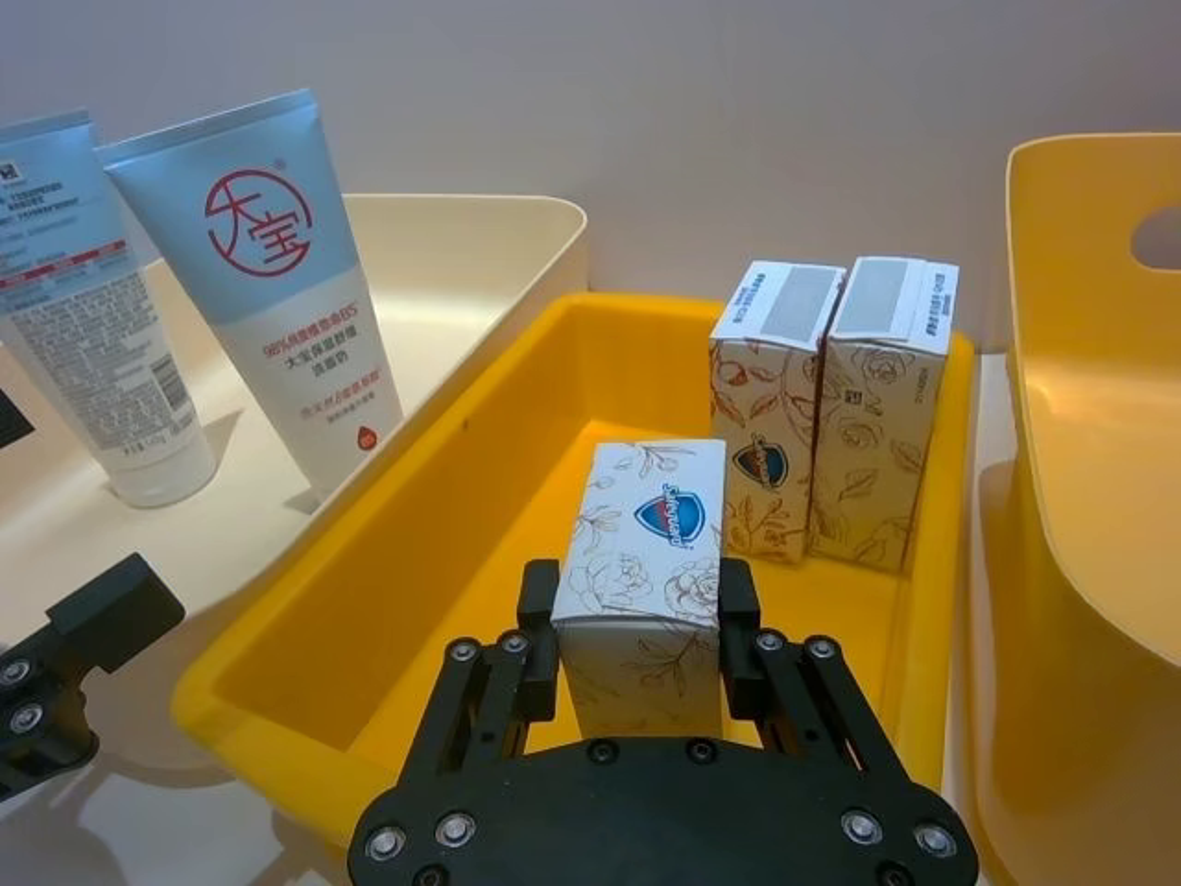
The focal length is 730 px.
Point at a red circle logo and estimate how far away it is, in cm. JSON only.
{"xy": [261, 220], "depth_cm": 26.6}
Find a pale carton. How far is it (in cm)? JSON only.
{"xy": [637, 589], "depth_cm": 15.9}
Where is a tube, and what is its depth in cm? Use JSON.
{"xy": [80, 322], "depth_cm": 31.0}
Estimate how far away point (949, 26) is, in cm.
32.0
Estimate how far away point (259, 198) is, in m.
0.264
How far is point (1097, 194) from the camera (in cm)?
31.7
